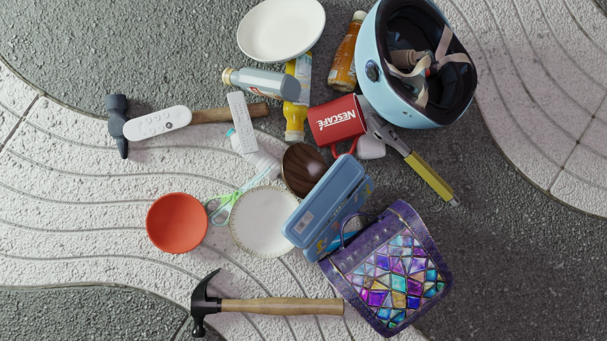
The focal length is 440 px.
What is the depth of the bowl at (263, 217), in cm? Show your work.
Edge pixels: (263, 185), (264, 258)
Physical span parallel to the image plane ≈ 14.6 cm
Apparent span = √((264 - 263)² + (258 - 185)²) = 73 px
Distance from the camera = focal length · physical span / apparent span = 440 · 14.6 / 73 = 88.0 cm
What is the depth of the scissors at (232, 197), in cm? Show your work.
Edge pixels: (204, 206), (271, 169)
Physical span parallel to the image plane ≈ 15.4 cm
Apparent span = √((271 - 204)² + (206 - 169)²) = 77 px
Distance from the camera = focal length · physical span / apparent span = 440 · 15.4 / 77 = 88.0 cm
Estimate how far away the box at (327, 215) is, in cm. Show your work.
Edge pixels: (361, 165), (296, 247)
Physical span parallel to the image plane ≈ 20.4 cm
Apparent span = √((361 - 296)² + (247 - 165)²) = 105 px
Distance from the camera = focal length · physical span / apparent span = 440 · 20.4 / 105 = 85.5 cm
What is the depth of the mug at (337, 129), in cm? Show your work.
Edge pixels: (332, 100), (352, 154)
Physical span parallel to the image plane ≈ 11.5 cm
Apparent span = √((352 - 332)² + (154 - 100)²) = 58 px
Distance from the camera = focal length · physical span / apparent span = 440 · 11.5 / 58 = 87.2 cm
